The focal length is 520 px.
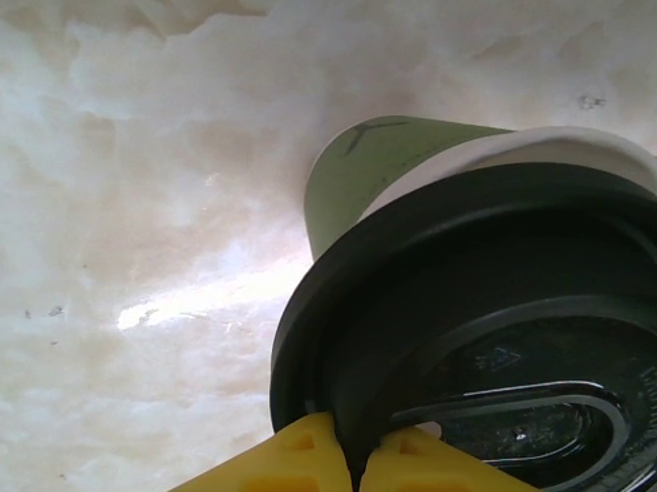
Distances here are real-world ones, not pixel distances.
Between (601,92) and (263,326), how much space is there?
6.90 inches

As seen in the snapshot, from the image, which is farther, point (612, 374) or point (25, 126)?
point (25, 126)

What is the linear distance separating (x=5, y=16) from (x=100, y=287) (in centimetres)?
9.5

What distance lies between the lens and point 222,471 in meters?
0.072

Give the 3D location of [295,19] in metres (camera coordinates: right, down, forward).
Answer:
(-0.011, -0.078, 0.182)

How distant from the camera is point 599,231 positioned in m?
0.080

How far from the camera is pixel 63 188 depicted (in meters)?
0.187

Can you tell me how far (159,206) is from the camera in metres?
0.196

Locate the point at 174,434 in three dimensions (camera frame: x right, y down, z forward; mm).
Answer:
(-69, 84, 234)

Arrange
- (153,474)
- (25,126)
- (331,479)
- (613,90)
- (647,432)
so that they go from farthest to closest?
(153,474), (613,90), (25,126), (647,432), (331,479)

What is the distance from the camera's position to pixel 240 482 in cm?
7.0

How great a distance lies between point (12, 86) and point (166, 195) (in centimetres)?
5.8

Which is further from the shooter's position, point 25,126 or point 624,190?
point 25,126

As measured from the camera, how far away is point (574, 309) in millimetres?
71

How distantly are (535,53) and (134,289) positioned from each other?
0.183 metres

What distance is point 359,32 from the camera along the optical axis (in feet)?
0.617

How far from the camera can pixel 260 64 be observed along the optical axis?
0.185 metres

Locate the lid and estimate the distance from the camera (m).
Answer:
(522, 333), 0.077 m
